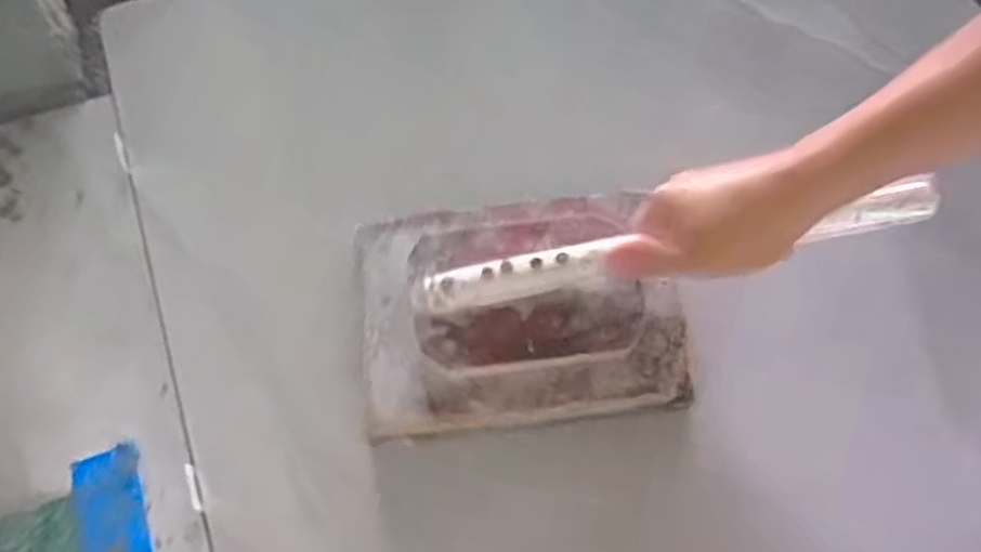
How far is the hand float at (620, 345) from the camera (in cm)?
52.5
